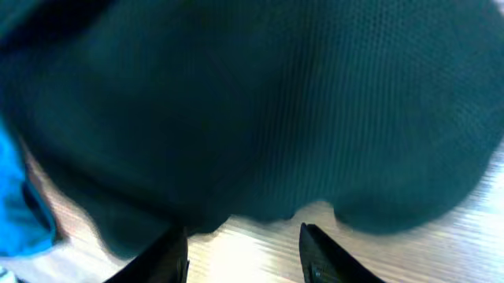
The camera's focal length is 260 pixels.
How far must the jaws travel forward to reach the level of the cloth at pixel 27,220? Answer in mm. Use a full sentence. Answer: The approach depth from the fingertips to the cloth at pixel 27,220 is about 143 mm.
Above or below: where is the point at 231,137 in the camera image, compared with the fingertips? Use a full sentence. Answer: In the camera image, the point at 231,137 is above the fingertips.
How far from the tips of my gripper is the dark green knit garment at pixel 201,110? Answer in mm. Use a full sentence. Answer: The distance separating the dark green knit garment from the fingertips is 74 mm.
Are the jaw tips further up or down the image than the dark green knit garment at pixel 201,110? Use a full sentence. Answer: In the image, the jaw tips appear further down.
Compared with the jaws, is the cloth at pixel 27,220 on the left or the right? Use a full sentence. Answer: From the hand's current position, the cloth at pixel 27,220 is to the left.
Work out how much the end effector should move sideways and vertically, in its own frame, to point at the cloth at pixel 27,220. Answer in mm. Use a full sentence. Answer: To center the cloth at pixel 27,220 on the tool axis, the gripper moves 245 mm left and 124 mm down.
